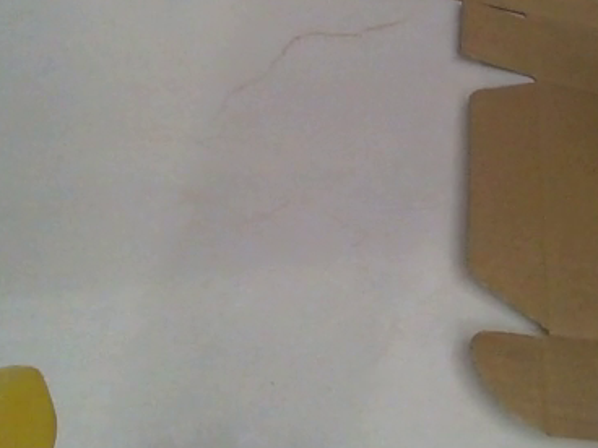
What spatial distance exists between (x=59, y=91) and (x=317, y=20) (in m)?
0.150

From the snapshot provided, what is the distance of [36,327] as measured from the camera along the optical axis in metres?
0.301

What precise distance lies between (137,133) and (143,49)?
0.052 m

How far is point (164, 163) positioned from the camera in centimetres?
33.4

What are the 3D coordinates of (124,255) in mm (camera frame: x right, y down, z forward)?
(-83, 14, 316)

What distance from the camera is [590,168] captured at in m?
0.366

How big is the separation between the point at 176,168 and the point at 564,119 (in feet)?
0.761

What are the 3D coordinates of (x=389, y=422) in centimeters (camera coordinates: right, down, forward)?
(4.3, 9.3, 30.7)

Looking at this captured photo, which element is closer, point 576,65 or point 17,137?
point 17,137

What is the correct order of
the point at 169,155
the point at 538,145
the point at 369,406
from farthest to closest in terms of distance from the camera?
1. the point at 538,145
2. the point at 169,155
3. the point at 369,406

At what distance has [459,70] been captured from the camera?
377 mm

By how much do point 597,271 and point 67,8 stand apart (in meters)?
0.327

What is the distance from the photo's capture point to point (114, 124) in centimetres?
33.7

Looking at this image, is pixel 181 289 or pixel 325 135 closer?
pixel 181 289

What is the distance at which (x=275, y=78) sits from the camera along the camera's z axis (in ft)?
1.176

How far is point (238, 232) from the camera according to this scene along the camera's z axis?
0.327 m

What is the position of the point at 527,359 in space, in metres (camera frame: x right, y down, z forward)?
(0.116, 0.069, 0.321)

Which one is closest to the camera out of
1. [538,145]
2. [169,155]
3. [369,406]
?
[369,406]

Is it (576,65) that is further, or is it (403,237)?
(576,65)

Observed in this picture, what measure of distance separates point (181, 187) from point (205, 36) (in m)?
0.093

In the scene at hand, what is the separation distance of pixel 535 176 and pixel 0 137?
0.286m

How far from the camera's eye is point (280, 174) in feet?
1.116

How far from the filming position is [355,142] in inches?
13.86
